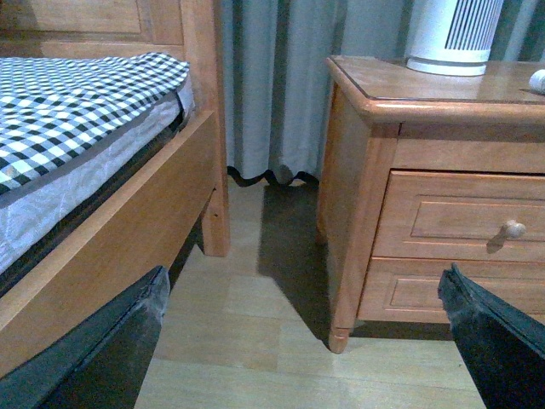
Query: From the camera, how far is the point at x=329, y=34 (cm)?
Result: ~94.3 cm
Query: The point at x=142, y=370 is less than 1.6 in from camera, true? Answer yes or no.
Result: no
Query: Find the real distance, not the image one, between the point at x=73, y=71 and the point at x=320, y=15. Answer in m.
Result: ~0.685 m
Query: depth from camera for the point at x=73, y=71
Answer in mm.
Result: ~504 mm
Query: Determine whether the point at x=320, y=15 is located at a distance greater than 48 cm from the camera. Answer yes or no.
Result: yes
